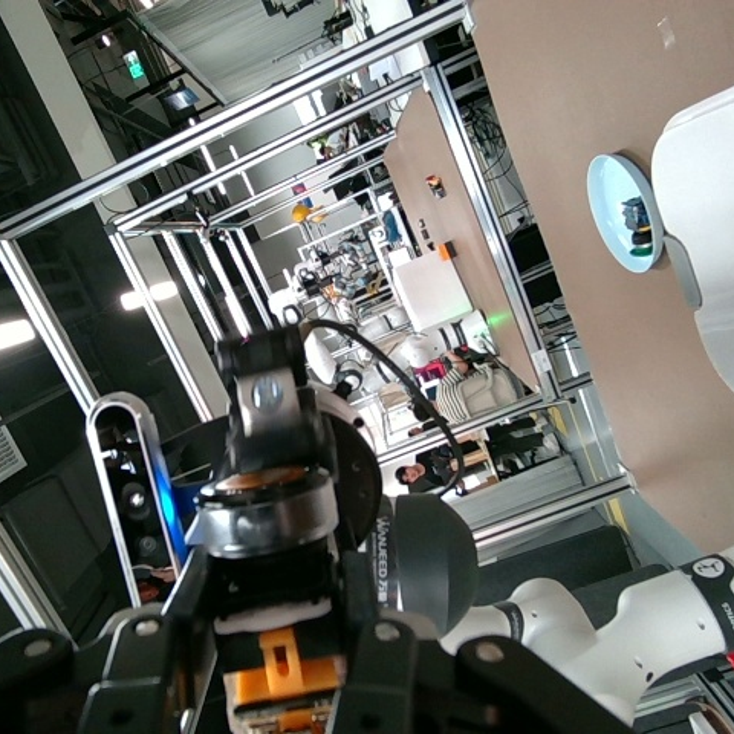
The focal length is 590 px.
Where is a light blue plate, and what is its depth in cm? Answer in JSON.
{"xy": [615, 182], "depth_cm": 82.4}
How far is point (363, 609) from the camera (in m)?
0.127
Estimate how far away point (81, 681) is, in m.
0.109
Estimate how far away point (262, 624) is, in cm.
13.4
